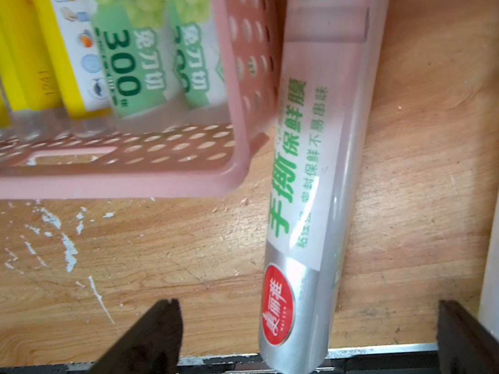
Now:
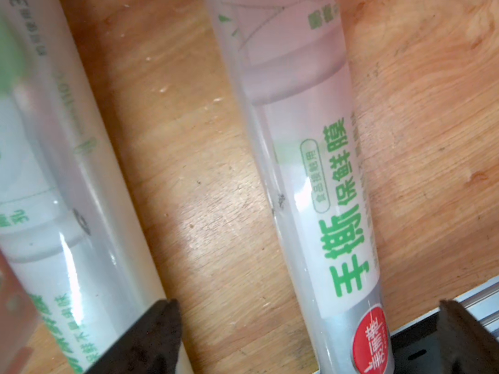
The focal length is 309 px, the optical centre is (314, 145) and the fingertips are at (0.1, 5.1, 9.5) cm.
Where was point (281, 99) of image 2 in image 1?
out of view
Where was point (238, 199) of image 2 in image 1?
[458, 95]
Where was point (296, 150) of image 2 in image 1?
out of view
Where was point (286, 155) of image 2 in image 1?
out of view
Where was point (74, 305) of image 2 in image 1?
[326, 103]
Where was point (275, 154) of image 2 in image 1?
out of view
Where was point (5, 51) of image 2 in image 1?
out of view
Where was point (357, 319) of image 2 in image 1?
out of view
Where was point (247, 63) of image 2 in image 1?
out of view
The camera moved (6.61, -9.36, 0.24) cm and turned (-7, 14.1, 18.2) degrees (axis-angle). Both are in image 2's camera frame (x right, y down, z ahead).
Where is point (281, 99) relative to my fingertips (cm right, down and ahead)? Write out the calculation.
Same point in image 1: out of view, so can't triangulate
Depth by eye ≈ 11.0 cm
Right of the camera = (x - centre x) · depth / focal length = (281 - 314) · 11.0 / 309 = -1.2 cm
Down from the camera = (y - centre y) · depth / focal length = (99 - 145) · 11.0 / 309 = -1.6 cm
From the fingertips = (right, down, depth) - fingertips = (-1.2, -1.6, 11.0) - (0.1, 5.1, 9.5) = (-1.3, -6.7, 1.5) cm
Between the fingers? no
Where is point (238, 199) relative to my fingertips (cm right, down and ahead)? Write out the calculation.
Same point in image 1: (458, 95)
Lens distortion: small
Corrected for the turn = (458, 95) rotated by (7, -14.1, -18.2) degrees = (351, 31)
Disparity in y = 31 - 199 = -168 px
Pixels from centre = 31 - 145 = -114 px
Depth = (focal length · move down - pixels from centre · move ahead) / disparity = (309 · (-9.36) - (-114) · 0.24) / (-168) = (-2892.24 - (-27.36)) / (-168) = -2864.88 / (-168) = 17.1 cm
Right of the camera ≈ -4.2 cm
Down from the camera ≈ 2.8 cm
From the fingertips = (right, down, depth) - fingertips = (-4.2, 2.8, 17.1) - (0.1, 5.1, 9.5) = (-4.3, -2.3, 7.6) cm
Between the fingers? no
